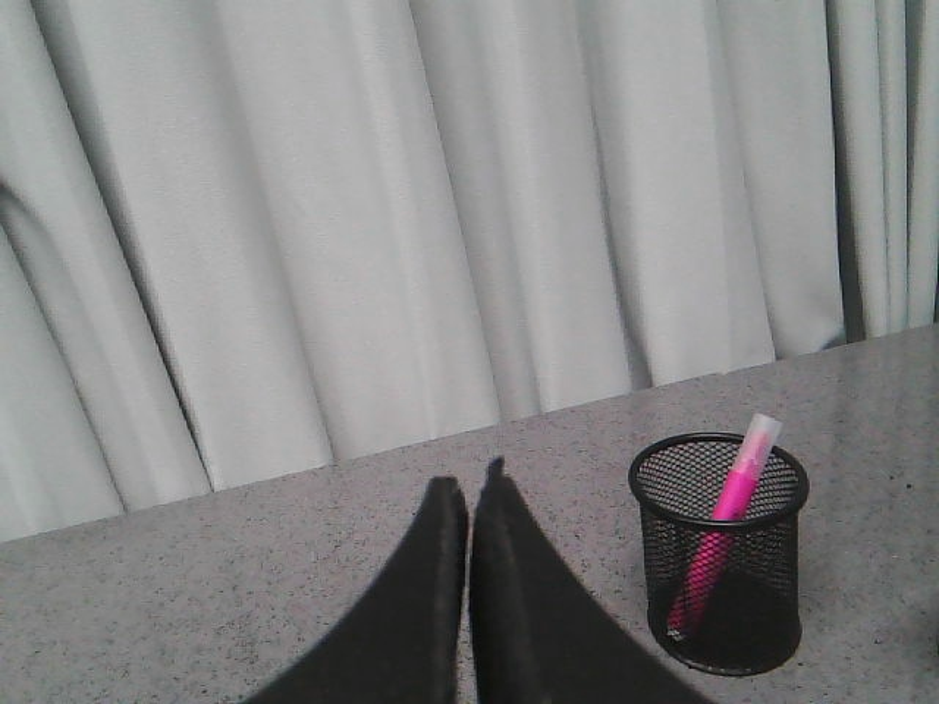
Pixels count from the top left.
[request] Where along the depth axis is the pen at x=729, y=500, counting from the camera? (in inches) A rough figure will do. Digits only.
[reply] 15
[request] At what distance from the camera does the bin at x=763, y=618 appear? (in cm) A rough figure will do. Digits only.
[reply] 37
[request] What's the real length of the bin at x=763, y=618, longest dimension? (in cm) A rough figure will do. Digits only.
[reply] 13
